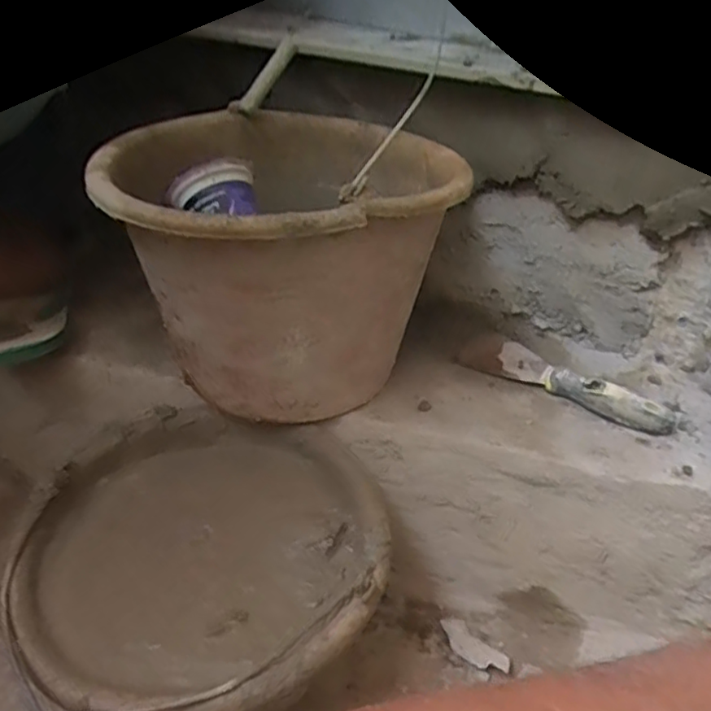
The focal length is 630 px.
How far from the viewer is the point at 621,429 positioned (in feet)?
1.759

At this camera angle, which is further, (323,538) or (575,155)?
(575,155)

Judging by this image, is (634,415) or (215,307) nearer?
(215,307)

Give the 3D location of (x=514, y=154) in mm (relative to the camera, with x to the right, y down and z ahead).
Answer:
(139, -176, 551)

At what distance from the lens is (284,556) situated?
452 millimetres

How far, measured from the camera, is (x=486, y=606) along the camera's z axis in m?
0.585

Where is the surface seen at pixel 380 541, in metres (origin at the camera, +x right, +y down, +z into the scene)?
(0.017, 0.130, 0.440)

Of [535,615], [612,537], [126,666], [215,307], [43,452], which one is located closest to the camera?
[126,666]

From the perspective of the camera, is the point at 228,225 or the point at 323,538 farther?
the point at 323,538

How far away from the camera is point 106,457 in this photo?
50.1 centimetres

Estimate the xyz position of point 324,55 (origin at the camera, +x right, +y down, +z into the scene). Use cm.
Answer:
(-2.8, -27.6, 58.0)

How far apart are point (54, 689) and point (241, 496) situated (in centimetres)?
19.8

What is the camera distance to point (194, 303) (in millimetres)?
459

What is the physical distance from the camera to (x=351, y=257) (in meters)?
0.427

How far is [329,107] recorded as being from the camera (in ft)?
2.006

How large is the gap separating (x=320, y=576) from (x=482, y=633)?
20.6 centimetres

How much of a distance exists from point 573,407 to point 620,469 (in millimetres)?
78

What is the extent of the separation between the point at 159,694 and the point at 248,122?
1.538 feet

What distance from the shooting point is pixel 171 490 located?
0.528m

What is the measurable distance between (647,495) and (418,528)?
196mm

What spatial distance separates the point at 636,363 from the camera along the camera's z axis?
0.590 metres

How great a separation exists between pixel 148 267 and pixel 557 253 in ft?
1.186

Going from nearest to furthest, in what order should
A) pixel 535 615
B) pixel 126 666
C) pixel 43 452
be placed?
pixel 126 666
pixel 535 615
pixel 43 452
